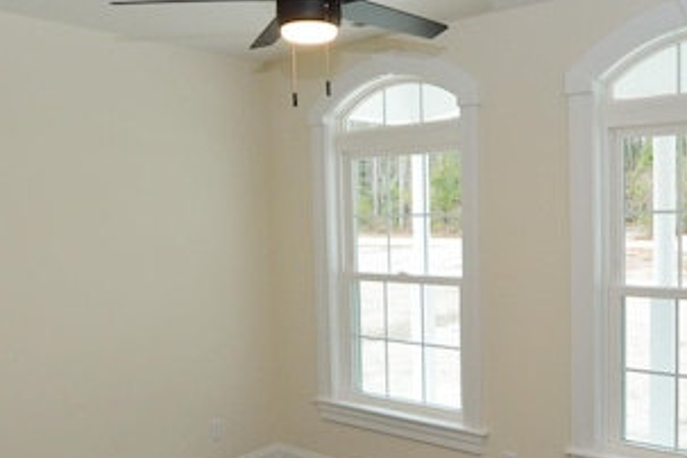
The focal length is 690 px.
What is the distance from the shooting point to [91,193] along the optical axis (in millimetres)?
3790

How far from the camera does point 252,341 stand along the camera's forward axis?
14.9 feet

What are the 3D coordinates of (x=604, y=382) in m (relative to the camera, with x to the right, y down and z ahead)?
(1.25, 0.73, 3.17)

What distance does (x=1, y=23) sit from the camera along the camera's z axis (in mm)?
3459

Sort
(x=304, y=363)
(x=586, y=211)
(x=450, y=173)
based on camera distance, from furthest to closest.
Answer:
(x=304, y=363)
(x=450, y=173)
(x=586, y=211)

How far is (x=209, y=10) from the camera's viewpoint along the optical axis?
3.38m

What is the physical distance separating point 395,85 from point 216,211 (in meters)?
1.34

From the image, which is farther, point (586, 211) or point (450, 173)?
point (450, 173)

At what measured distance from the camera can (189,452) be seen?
418 cm

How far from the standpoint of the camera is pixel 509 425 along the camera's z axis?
3.48 metres

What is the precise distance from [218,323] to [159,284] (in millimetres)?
477

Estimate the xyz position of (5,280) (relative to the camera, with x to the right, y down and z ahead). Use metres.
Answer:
(-1.60, 0.25, 3.47)

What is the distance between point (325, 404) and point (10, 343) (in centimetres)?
179

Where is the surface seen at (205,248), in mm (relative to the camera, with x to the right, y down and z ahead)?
(-823, 122, 4293)

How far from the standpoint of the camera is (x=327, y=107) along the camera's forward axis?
4.25 metres

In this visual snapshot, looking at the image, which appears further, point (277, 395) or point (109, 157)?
point (277, 395)

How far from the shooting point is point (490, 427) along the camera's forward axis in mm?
3545

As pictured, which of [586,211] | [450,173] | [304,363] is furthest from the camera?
[304,363]

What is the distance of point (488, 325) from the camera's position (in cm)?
353

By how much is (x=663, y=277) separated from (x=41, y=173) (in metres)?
3.04

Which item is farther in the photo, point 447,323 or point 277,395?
point 277,395

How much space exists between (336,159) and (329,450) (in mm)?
1820

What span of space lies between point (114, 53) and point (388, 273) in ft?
6.36
